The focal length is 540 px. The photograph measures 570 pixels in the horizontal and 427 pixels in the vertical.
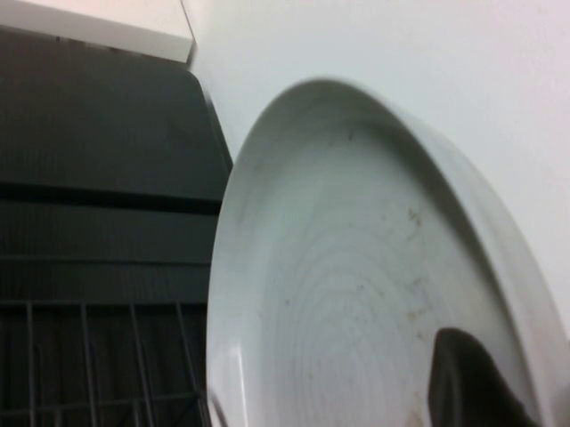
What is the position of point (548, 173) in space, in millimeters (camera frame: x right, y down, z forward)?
(127, -25, 262)

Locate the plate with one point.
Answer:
(356, 294)

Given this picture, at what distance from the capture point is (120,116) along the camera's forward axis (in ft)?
1.629

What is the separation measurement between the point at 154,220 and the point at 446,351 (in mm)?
354

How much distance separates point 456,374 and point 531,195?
0.201m

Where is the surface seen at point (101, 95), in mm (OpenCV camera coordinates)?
(-169, -120, 504)

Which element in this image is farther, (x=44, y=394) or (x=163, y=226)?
(x=163, y=226)

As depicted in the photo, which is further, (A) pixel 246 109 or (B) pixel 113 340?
(A) pixel 246 109

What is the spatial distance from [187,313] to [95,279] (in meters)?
0.065

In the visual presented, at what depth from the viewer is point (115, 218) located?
1.368ft

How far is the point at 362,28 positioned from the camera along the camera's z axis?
382 mm

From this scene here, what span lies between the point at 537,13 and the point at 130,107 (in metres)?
0.362

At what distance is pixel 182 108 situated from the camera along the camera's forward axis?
0.541m

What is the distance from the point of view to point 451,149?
30.5 cm

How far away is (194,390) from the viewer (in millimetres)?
329

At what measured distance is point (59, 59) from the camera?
0.514m

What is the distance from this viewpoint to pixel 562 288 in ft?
0.839

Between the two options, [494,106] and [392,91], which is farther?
[392,91]
